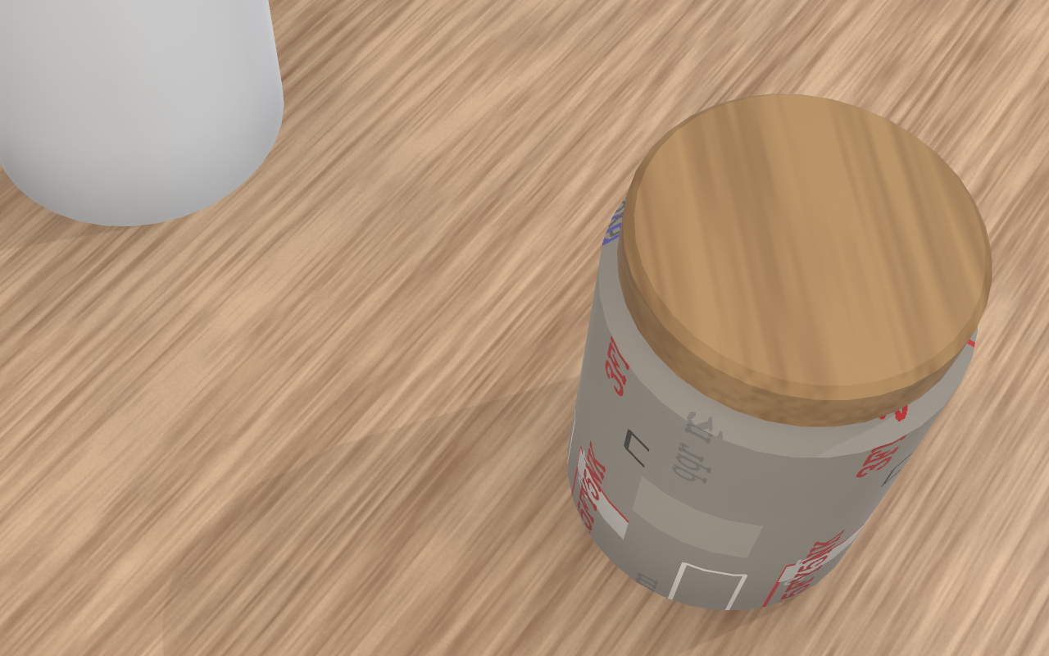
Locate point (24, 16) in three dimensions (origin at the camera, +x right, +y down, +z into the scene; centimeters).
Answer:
(-12.0, -7.4, 32.3)

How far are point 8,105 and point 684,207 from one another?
19.4 cm

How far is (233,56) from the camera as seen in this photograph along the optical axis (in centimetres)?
36.8

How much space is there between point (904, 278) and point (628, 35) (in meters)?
0.207

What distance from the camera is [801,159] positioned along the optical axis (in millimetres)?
275

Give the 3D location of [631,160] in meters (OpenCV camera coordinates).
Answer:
(0.033, -0.052, 0.419)

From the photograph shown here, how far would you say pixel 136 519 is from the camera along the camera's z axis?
35.2cm

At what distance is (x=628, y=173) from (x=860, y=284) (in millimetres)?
164

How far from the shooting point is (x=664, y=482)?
0.292 meters

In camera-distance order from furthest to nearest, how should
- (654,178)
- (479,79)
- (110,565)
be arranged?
(479,79), (110,565), (654,178)

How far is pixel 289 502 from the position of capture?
1.168 feet

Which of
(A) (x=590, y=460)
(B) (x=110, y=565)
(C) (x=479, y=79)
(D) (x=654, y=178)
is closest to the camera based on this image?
(D) (x=654, y=178)

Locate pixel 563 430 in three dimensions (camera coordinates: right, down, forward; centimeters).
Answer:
(1.1, 2.8, 37.0)

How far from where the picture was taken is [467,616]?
13.48 inches

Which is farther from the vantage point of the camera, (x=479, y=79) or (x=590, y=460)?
(x=479, y=79)

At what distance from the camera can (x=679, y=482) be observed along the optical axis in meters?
0.288

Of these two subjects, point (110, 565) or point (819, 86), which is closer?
point (110, 565)

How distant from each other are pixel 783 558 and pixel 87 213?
0.222 meters

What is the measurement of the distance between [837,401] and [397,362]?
0.524 feet

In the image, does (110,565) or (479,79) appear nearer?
(110,565)

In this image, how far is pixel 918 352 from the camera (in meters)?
0.253

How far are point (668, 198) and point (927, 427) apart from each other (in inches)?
2.80

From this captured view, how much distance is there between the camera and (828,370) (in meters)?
0.250
